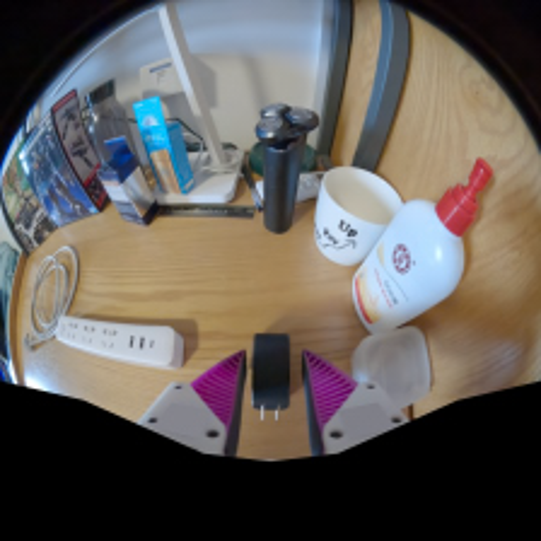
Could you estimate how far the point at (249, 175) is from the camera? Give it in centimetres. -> Roughly 34 cm from the viewpoint.
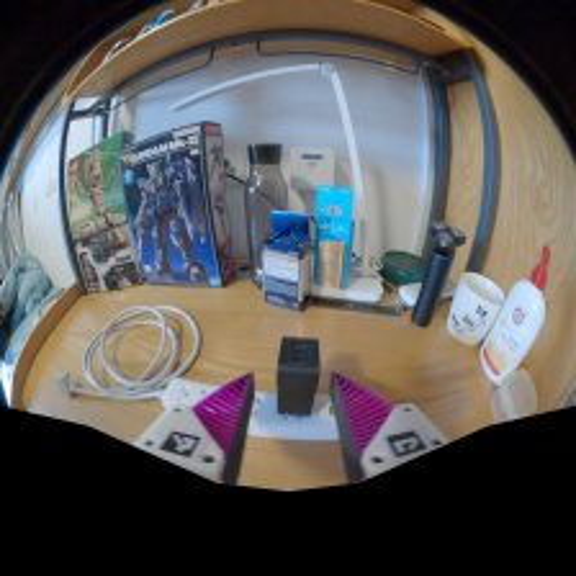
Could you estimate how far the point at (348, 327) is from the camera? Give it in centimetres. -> Roughly 32 cm from the viewpoint.
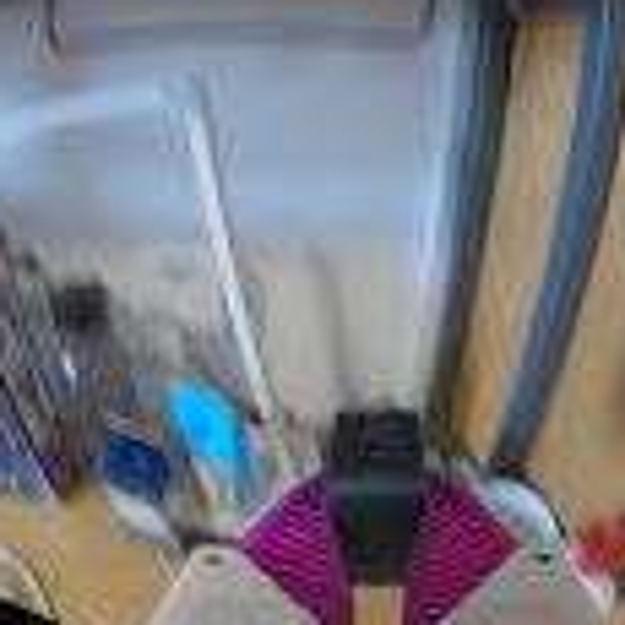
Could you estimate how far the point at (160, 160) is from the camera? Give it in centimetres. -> Roughly 46 cm from the viewpoint.
